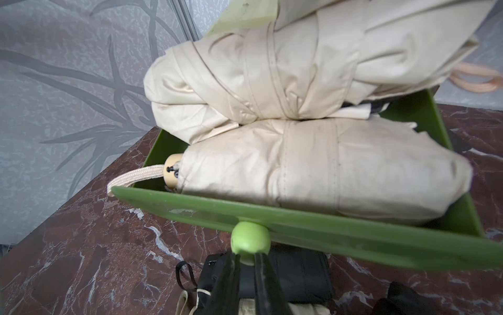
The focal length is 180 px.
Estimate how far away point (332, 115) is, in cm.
10.7
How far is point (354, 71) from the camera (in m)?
0.084
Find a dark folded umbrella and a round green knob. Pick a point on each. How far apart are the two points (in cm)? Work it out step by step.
Dark folded umbrella: pixel (299, 276), depth ≈ 19.0 cm
Round green knob: pixel (251, 240), depth ≈ 9.0 cm
Difference in the image plane ≈ 9.6 cm
Depth difference = 19.0 − 9.0 = 10.0 cm
Distance = √(difference in the image plane² + depth difference²) = √(9.6² + 10.0²) = 13.9 cm
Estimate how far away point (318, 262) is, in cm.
19.3
